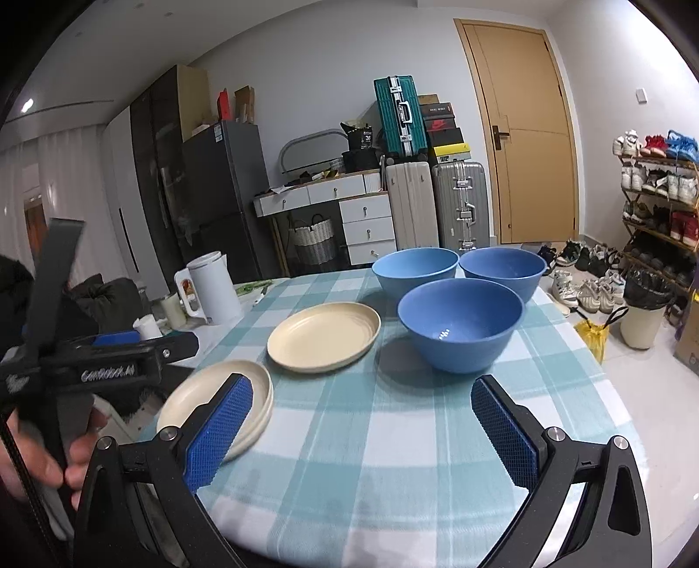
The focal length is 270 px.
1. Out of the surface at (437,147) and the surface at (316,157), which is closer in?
The surface at (437,147), by the look of it.
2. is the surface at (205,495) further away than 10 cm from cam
Yes
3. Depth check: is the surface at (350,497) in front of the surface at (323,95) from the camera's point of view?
Yes
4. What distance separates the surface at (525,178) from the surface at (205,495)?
That's roughly 261 cm.
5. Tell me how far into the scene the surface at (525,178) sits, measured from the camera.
Close to 182 cm.
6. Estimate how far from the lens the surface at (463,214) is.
162 cm.
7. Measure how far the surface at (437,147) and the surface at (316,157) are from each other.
100 cm
